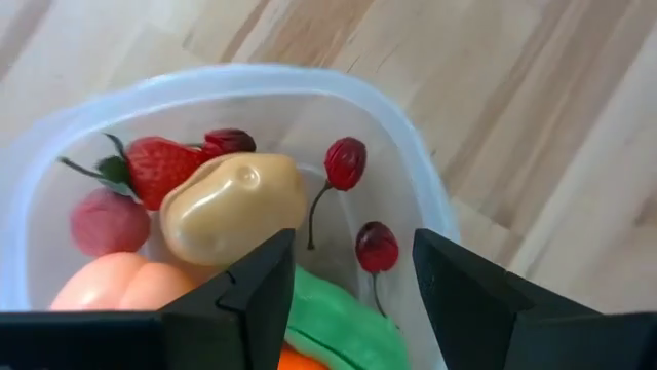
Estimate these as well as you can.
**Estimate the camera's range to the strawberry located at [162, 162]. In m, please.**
0.13 m

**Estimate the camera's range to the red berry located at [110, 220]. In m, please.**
0.13 m

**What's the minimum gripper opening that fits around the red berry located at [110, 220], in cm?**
3 cm

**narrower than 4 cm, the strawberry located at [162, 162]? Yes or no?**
yes

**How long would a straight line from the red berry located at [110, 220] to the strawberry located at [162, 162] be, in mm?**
30 mm

